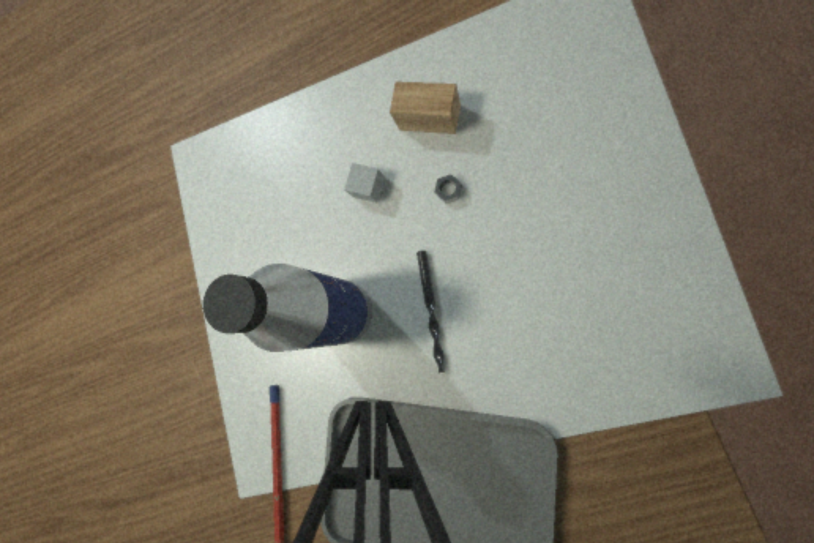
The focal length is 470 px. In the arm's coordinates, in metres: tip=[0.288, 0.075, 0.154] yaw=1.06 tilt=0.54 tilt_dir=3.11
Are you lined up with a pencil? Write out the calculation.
Pencil: at (276, 474)
Where the gripper would land: (453, 357)
Offset right in the picture ≈ -0.148 m
Offset up in the picture ≈ -0.100 m
Picture right, in the arm's axes = (cos(yaw), sin(yaw)) = (cos(1.06), sin(1.06)) = (0.489, 0.872)
Picture up, in the arm's axes = (-sin(yaw), cos(yaw)) = (-0.872, 0.489)
Move = offset right · picture right + offset up · picture up = -0.148 · (0.489, 0.872) + (-0.100) · (-0.872, 0.489) = (0.015, -0.178) m
Goal = tip + move = (0.288, 0.075) + (0.015, -0.178) = (0.303, -0.103) m
Length of the move = √(0.015² + (-0.178)²) = 0.179 m
Lined up (within 0.02 m)? 0.179 ≥ 0.02, so no
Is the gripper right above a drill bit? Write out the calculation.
Drill bit: at (429, 307)
Where the gripper would land: (453, 357)
Offset right in the picture ≈ -0.018 m
Offset up in the picture ≈ 0.039 m
Picture right, in the arm's axes = (cos(yaw), sin(yaw)) = (cos(1.06), sin(1.06)) = (0.489, 0.872)
Picture up, in the arm's axes = (-sin(yaw), cos(yaw)) = (-0.872, 0.489)
Move = offset right · picture right + offset up · picture up = -0.018 · (0.489, 0.872) + 0.039 · (-0.872, 0.489) = (-0.043, 0.003) m
Goal = tip + move = (0.288, 0.075) + (-0.043, 0.003) = (0.245, 0.078) m
Length of the move = √((-0.043)² + 0.003²) = 0.043 m
Lined up (within 0.02 m)? 0.043 ≥ 0.02, so no
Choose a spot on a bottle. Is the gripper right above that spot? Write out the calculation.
Bottle: at (287, 308)
Where the gripper would land: (453, 357)
Offset right in the picture ≈ -0.075 m
Offset up in the picture ≈ 0.034 m
Picture right, in the arm's axes = (cos(yaw), sin(yaw)) = (cos(1.06), sin(1.06)) = (0.489, 0.872)
Picture up, in the arm's axes = (-sin(yaw), cos(yaw)) = (-0.872, 0.489)
Move = offset right · picture right + offset up · picture up = -0.075 · (0.489, 0.872) + 0.034 · (-0.872, 0.489) = (-0.066, -0.049) m
Goal = tip + move = (0.288, 0.075) + (-0.066, -0.049) = (0.222, 0.026) m
Length of the move = √((-0.066)² + (-0.049)²) = 0.082 m
Lined up (within 0.02 m)? 0.082 ≥ 0.02, so no
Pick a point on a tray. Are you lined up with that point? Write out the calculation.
Tray: at (467, 483)
Where the gripper would land: (453, 357)
Offset right in the picture ≈ 0.009 m
Offset up in the picture ≈ -0.094 m
Picture right, in the arm's axes = (cos(yaw), sin(yaw)) = (cos(1.06), sin(1.06)) = (0.489, 0.872)
Picture up, in the arm's axes = (-sin(yaw), cos(yaw)) = (-0.872, 0.489)
Move = offset right · picture right + offset up · picture up = 0.009 · (0.489, 0.872) + (-0.094) · (-0.872, 0.489) = (0.086, -0.038) m
Goal = tip + move = (0.288, 0.075) + (0.086, -0.038) = (0.374, 0.037) m
Length of the move = √(0.086² + (-0.038)²) = 0.094 m
Lined up (within 0.02 m)? 0.094 ≥ 0.02, so no
